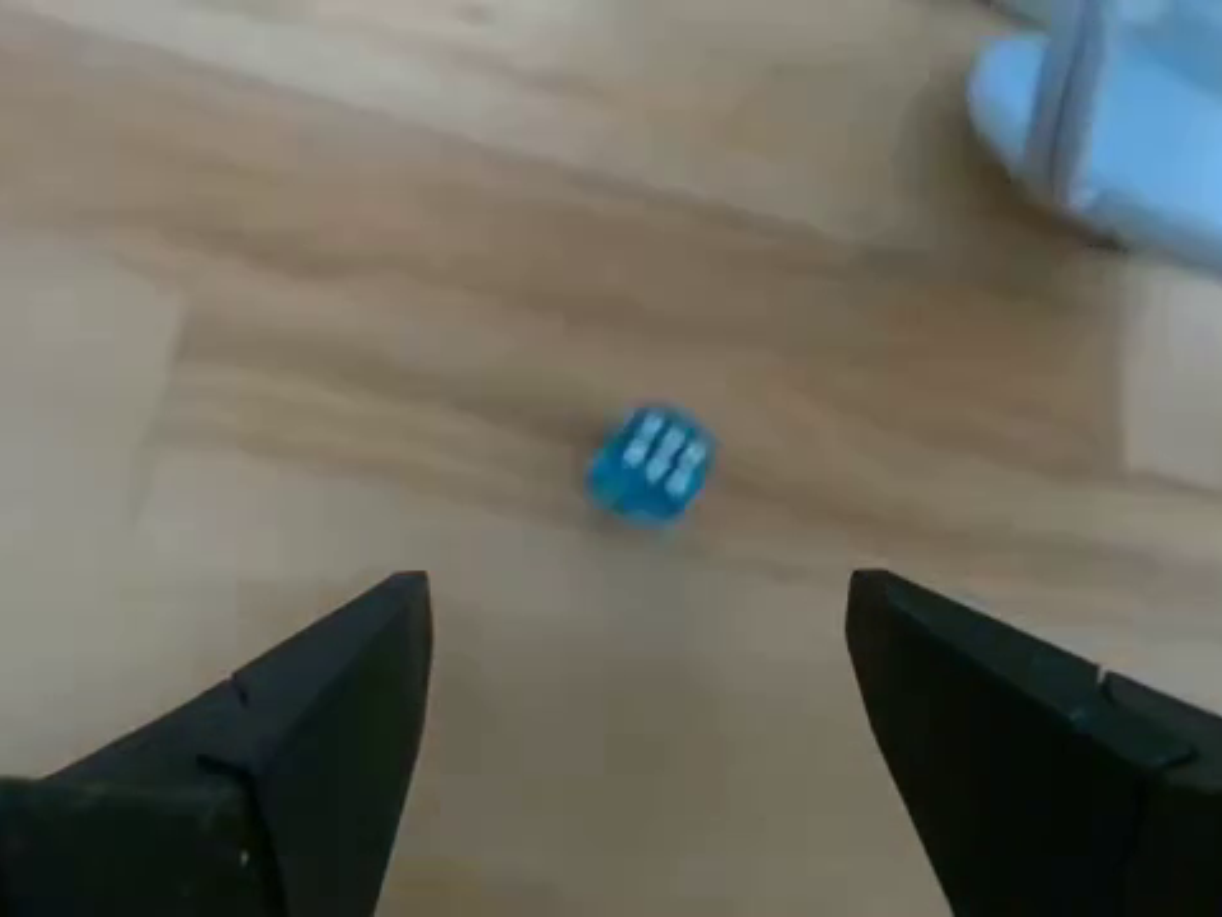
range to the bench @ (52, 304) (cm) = 12.4
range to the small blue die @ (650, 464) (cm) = 13.1
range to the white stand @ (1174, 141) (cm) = 16.1
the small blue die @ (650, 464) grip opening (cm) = 1.6
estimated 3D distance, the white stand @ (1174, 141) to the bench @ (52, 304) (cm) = 20.7
